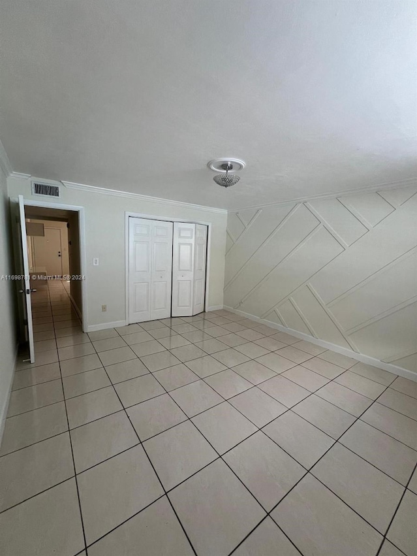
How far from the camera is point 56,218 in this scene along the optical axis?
5517 millimetres

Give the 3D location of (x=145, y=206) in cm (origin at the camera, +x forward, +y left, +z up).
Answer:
(401, 116, 131)

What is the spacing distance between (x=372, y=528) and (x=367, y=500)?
0.16 m

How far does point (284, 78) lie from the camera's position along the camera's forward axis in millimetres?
1191

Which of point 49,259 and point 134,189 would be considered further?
point 49,259

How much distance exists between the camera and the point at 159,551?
1081 millimetres

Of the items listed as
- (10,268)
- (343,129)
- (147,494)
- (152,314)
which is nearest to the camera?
(147,494)

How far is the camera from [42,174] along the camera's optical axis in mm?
2888

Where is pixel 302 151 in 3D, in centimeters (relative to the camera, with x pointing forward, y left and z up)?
(201, -87, 117)

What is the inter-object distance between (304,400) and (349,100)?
2.54 meters

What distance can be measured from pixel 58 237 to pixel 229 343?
350 inches

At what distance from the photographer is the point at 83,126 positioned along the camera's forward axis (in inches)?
68.0

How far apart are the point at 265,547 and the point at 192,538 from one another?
0.38 meters

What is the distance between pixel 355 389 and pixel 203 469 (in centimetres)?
199

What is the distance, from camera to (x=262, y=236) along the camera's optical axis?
4355 mm

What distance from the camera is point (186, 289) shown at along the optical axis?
475cm

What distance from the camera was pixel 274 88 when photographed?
4.15 ft

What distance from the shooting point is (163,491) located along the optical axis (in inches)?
53.1

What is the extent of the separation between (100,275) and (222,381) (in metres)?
2.69

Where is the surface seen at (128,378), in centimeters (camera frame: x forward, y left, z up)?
(246, 91, -114)

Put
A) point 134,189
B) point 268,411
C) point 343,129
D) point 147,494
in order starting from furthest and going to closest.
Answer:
1. point 134,189
2. point 268,411
3. point 343,129
4. point 147,494

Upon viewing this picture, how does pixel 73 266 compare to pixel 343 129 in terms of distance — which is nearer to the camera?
pixel 343 129

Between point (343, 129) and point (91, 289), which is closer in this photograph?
point (343, 129)
